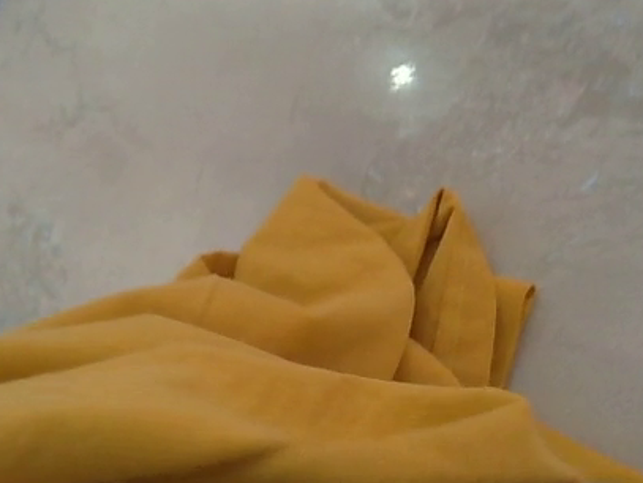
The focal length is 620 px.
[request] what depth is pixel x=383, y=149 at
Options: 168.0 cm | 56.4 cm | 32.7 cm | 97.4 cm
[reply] 32.7 cm
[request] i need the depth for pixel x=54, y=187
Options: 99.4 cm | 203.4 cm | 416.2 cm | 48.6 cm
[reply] 48.6 cm
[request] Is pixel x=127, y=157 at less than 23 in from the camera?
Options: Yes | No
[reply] Yes
